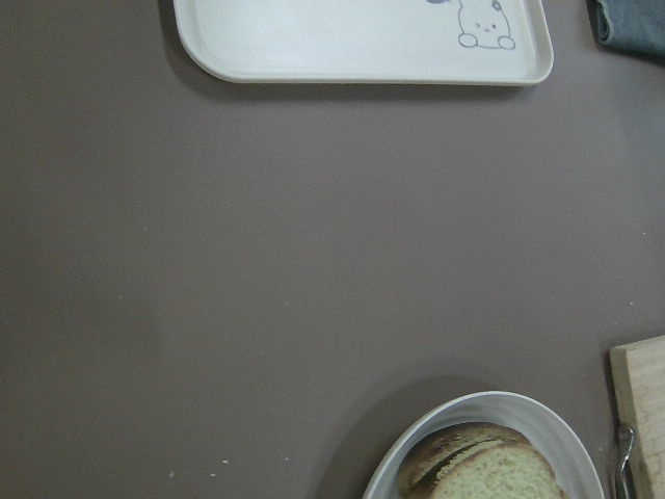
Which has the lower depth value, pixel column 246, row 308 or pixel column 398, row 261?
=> pixel column 246, row 308
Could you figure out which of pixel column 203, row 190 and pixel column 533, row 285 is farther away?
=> pixel column 533, row 285
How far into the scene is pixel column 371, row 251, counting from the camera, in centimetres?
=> 32.5
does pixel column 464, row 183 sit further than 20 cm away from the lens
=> yes
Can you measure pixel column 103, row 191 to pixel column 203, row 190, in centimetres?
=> 5.3
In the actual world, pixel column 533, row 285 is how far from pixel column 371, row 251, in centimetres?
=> 14.5
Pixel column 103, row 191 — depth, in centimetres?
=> 26.3
